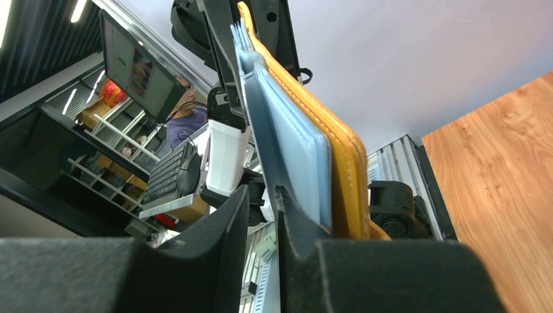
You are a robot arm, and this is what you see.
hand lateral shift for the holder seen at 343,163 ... right by 2.6 cm
